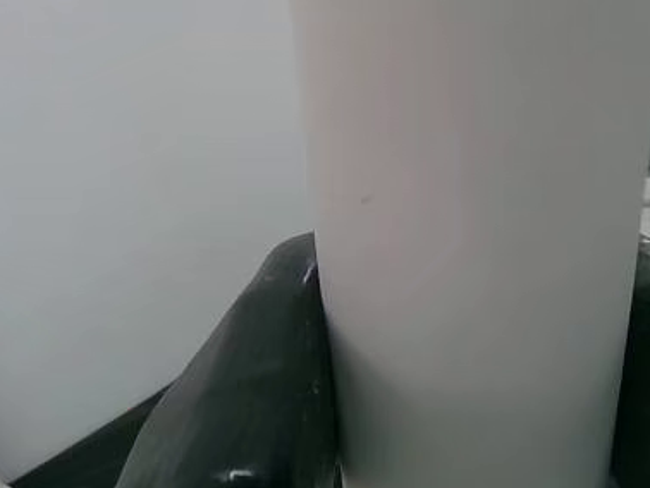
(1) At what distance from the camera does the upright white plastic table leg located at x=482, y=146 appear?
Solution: 5.8 centimetres
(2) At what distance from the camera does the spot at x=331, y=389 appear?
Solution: 7.8 centimetres
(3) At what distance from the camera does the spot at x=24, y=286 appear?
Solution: 56.7 centimetres
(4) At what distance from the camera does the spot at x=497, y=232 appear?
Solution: 6.0 centimetres
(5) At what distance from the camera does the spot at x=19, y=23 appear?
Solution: 55.3 centimetres
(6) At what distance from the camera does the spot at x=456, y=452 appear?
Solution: 7.1 centimetres
